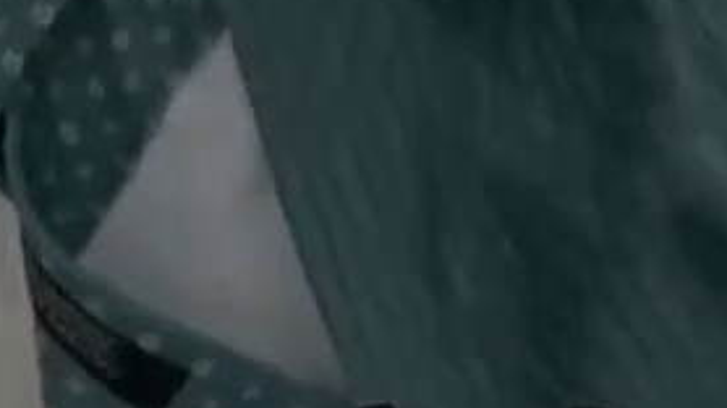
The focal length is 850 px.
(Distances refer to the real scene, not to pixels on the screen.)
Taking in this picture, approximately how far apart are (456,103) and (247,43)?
0.137 ft

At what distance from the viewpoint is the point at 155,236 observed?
16.3 cm

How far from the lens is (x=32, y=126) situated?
16.3 cm

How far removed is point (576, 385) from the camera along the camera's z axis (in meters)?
0.15

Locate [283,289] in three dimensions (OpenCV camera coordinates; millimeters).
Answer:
(-15, 16, 159)

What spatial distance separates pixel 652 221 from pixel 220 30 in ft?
0.29

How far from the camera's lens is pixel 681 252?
0.501ft

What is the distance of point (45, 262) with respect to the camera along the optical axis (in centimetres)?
14.3

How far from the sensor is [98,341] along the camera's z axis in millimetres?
140

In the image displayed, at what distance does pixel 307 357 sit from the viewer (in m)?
0.16

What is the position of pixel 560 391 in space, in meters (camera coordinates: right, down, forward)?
(0.037, 0.035, 0.153)

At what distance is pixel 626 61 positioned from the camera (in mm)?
155

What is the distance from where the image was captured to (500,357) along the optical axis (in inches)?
6.13

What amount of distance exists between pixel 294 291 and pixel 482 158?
4.3 centimetres

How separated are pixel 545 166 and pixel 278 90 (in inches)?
2.06

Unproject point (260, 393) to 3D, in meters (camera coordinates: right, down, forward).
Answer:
(-0.017, 0.032, 0.141)

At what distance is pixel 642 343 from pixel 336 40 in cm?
8.1

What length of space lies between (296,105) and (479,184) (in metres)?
0.04
